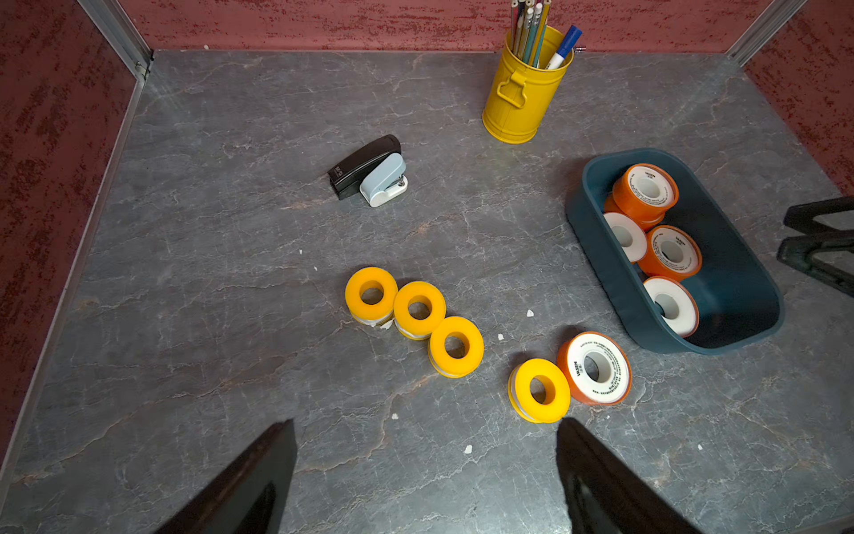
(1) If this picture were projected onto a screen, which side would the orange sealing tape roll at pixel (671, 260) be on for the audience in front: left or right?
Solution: right
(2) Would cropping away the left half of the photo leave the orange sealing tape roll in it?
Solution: yes
